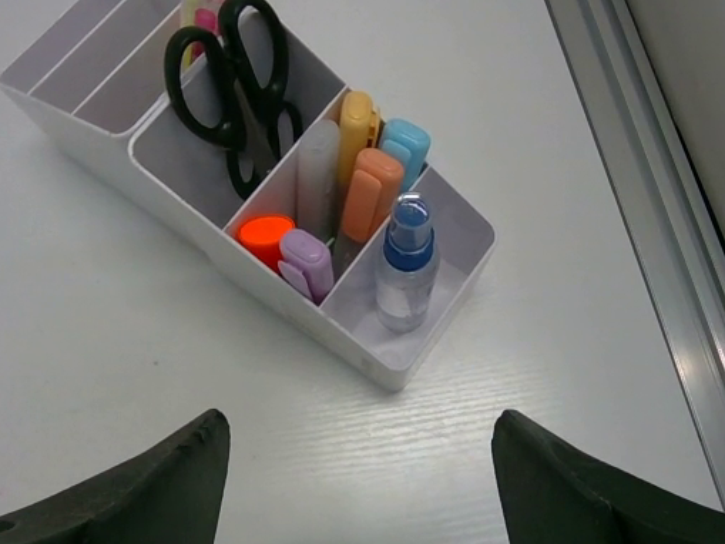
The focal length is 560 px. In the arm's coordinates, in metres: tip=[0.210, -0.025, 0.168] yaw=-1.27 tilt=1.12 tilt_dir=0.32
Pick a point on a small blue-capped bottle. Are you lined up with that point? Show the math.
Small blue-capped bottle: at (409, 258)
Going straight down, the gripper lands at: (373, 461)
Gap right in the image ~ 0.019 m
Gap up in the image ~ 0.081 m
Image right, in the arm's axes = (cos(yaw), sin(yaw)) = (cos(-1.27), sin(-1.27)) = (0.296, -0.955)
Image up, in the arm's axes = (-sin(yaw), cos(yaw)) = (0.955, 0.296)
Move = gap right * image right + gap up * image up = 0.019 * (0.296, -0.955) + 0.081 * (0.955, 0.296) = (0.083, 0.006) m
New position = tip + move = (0.210, -0.025) + (0.083, 0.006) = (0.293, -0.019) m
Length of the move = sqrt(0.083**2 + 0.006**2) = 0.083 m
Lined up (within 0.02 m)? 0.083 >= 0.02, so no
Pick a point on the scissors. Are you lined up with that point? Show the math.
Scissors: at (254, 108)
Going straight down, the gripper lands at: (373, 461)
Gap right in the image ~ -0.052 m
Gap up in the image ~ 0.156 m
Image right, in the arm's axes = (cos(yaw), sin(yaw)) = (cos(-1.27), sin(-1.27)) = (0.296, -0.955)
Image up, in the arm's axes = (-sin(yaw), cos(yaw)) = (0.955, 0.296)
Move = gap right * image right + gap up * image up = -0.052 * (0.296, -0.955) + 0.156 * (0.955, 0.296) = (0.134, 0.096) m
New position = tip + move = (0.210, -0.025) + (0.134, 0.096) = (0.344, 0.071) m
Length of the move = sqrt(0.134**2 + 0.096**2) = 0.165 m
Lined up (within 0.02 m)? 0.165 >= 0.02, so no
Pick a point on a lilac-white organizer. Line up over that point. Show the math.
Lilac-white organizer: at (118, 24)
Going straight down, the gripper lands at: (373, 461)
Gap right in the image ~ -0.135 m
Gap up in the image ~ 0.230 m
Image right, in the arm's axes = (cos(yaw), sin(yaw)) = (cos(-1.27), sin(-1.27)) = (0.296, -0.955)
Image up, in the arm's axes = (-sin(yaw), cos(yaw)) = (0.955, 0.296)
Move = gap right * image right + gap up * image up = -0.135 * (0.296, -0.955) + 0.230 * (0.955, 0.296) = (0.180, 0.197) m
New position = tip + move = (0.210, -0.025) + (0.180, 0.197) = (0.390, 0.172) m
Length of the move = sqrt(0.180**2 + 0.197**2) = 0.267 m
Lined up already (within 0.02 m)? 0.267 >= 0.02, so no
